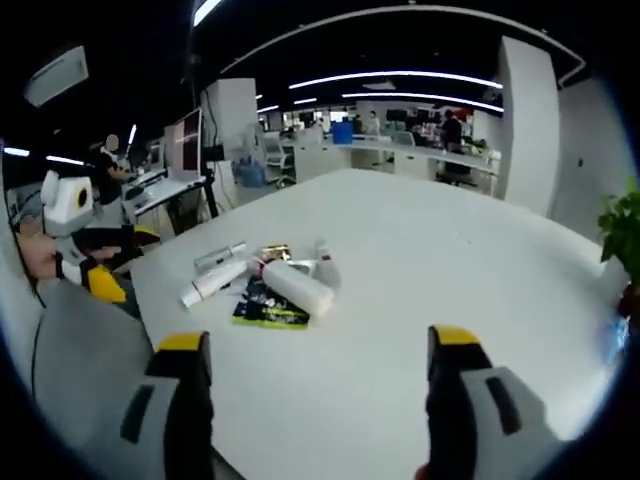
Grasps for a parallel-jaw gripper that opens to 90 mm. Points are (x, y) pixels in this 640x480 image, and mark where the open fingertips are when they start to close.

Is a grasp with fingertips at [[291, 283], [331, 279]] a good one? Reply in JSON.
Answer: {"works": false, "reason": "finger_hits_object"}

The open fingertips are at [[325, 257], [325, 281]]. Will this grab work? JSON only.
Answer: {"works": false, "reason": "too_narrow"}

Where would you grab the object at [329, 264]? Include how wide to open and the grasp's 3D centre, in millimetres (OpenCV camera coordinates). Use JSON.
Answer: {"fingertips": [[312, 267], [336, 262]], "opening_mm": 45, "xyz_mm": [12, 48, 380]}

